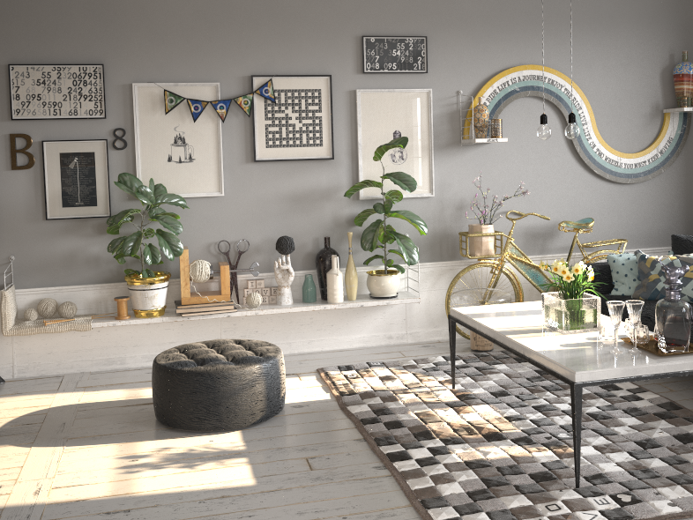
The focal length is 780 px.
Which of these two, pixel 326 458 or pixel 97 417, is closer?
pixel 326 458

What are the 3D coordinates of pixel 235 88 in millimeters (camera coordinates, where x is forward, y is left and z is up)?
(5408, 776, 1202)

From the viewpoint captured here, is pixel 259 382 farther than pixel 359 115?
No

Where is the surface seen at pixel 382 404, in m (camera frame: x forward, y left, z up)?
(4.43, -0.20, -0.81)

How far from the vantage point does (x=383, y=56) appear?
220 inches

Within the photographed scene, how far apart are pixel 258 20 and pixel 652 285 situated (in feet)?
10.6

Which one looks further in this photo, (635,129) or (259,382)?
(635,129)

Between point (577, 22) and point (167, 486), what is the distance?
14.9ft

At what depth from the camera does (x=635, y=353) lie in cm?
347

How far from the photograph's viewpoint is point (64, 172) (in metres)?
5.20

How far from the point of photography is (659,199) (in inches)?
247

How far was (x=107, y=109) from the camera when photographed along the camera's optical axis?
5.23 meters

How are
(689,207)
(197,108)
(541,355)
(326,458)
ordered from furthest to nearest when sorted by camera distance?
(689,207)
(197,108)
(326,458)
(541,355)

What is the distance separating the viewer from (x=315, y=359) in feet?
18.2

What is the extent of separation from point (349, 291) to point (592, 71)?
102 inches

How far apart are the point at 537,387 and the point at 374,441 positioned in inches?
48.9

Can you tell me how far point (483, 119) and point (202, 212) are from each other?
84.7 inches

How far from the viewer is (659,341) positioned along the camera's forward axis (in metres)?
3.50

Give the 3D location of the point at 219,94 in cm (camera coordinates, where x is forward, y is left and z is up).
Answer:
(536, 88, 115)

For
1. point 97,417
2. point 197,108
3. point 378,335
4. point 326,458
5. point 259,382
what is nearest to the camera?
point 326,458

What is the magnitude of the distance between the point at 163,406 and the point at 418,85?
297cm

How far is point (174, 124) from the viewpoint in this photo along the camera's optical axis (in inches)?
210

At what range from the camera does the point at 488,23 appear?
5768mm
